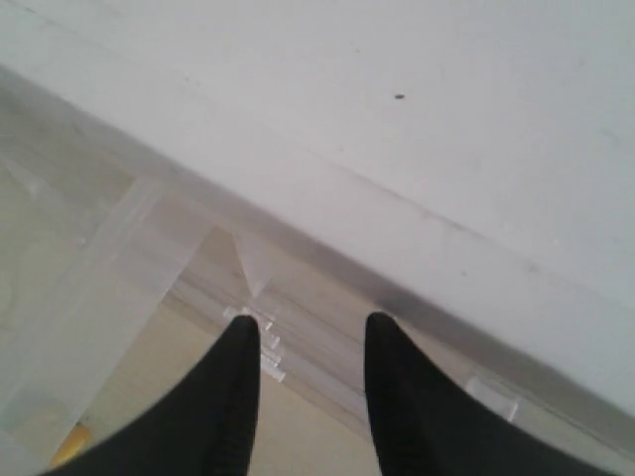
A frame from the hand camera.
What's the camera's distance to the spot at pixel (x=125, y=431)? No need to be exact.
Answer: 7 centimeters
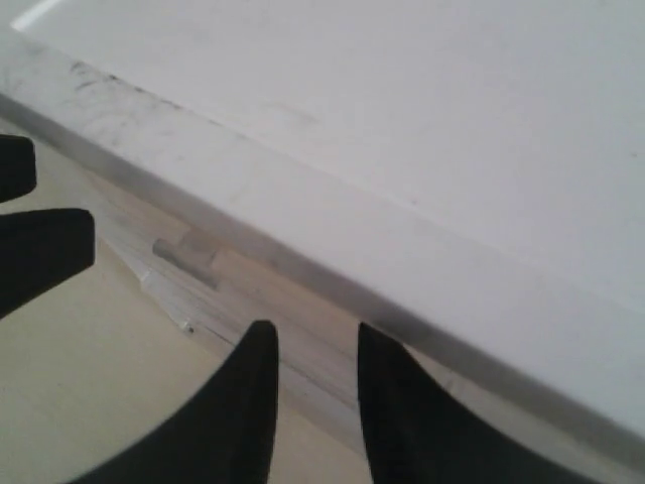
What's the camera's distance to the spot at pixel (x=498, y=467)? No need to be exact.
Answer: 6 centimeters
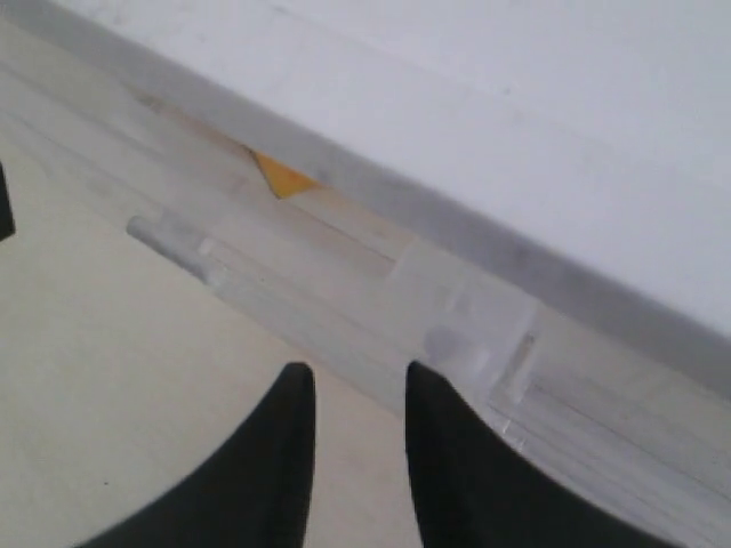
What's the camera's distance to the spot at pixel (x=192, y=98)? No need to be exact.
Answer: 10 centimeters
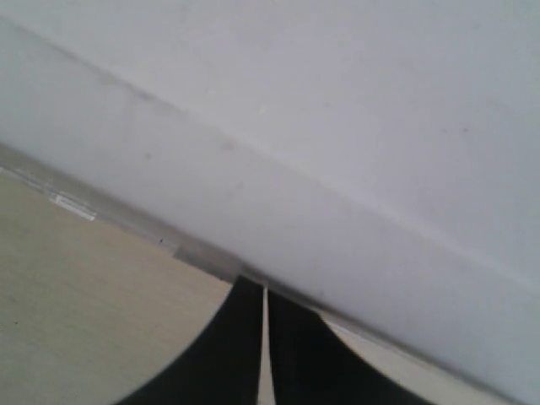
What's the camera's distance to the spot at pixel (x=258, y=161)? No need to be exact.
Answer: 8 centimeters
